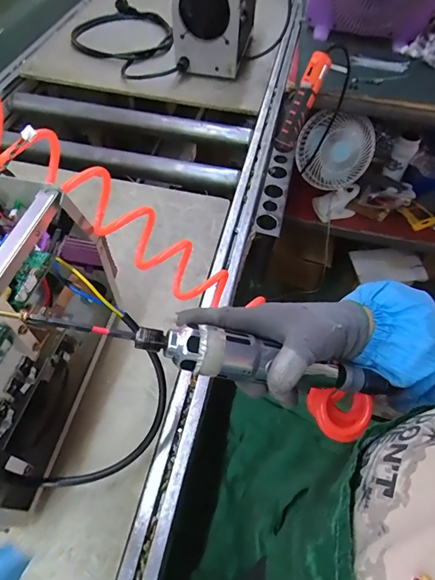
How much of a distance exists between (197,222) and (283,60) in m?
0.670

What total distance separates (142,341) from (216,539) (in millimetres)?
378

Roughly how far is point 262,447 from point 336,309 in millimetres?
285

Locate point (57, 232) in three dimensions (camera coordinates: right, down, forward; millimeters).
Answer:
(-170, -61, 396)

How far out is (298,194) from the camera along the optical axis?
1.158 m

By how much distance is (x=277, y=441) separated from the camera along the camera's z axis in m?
0.516

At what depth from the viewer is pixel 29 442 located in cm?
41.7

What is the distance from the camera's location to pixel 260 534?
0.413 m

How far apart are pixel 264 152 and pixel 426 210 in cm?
71.3

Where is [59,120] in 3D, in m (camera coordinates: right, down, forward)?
(-0.396, -0.425, 0.934)

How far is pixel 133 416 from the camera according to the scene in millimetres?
474

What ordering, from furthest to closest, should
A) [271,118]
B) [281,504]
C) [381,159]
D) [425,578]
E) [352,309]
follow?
[381,159] → [271,118] → [281,504] → [352,309] → [425,578]

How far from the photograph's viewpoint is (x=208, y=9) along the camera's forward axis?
81.3 centimetres

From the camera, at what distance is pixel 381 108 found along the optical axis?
0.885 m

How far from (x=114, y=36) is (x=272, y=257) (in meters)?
0.809

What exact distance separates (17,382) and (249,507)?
12.30 inches

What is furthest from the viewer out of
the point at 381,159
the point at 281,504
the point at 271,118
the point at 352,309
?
the point at 381,159

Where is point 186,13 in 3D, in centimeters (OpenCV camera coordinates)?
(-6.9, -61.7, 83.1)

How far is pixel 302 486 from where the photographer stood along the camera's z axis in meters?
0.408

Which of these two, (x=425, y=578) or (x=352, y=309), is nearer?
(x=425, y=578)

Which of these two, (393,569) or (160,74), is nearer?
(393,569)

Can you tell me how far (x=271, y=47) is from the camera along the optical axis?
105.2cm

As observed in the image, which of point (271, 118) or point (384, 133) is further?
point (384, 133)
